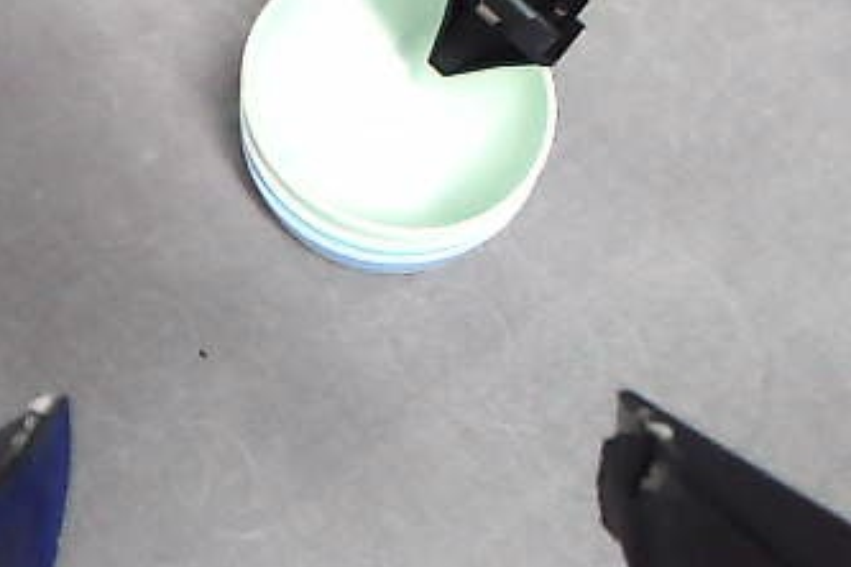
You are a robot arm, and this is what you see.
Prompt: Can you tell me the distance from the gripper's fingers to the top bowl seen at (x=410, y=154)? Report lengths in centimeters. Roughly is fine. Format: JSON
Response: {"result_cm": 40}

